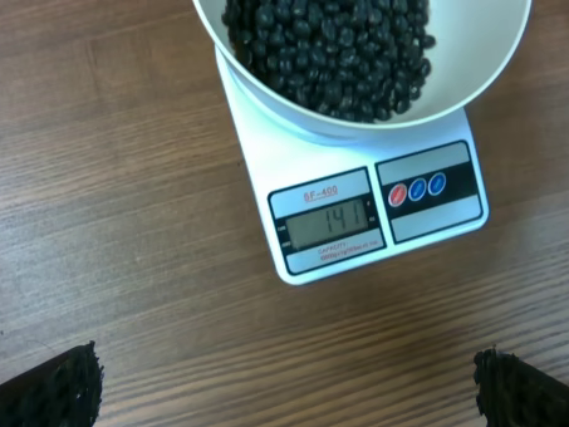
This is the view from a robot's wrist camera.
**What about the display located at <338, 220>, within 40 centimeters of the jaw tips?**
Yes

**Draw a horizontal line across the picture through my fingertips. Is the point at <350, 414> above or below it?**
Below

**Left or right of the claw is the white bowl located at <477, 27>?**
Right

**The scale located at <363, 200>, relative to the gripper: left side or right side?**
Right

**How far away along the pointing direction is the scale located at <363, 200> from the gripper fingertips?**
6.9 inches

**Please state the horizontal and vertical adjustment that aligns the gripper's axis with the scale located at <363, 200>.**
Right by 1.7 inches; down by 1.1 inches

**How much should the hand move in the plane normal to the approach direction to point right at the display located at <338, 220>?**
Right by 1.0 inches; down by 1.6 inches

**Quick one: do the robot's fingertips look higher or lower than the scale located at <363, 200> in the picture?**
Lower

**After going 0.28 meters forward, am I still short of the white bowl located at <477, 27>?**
No

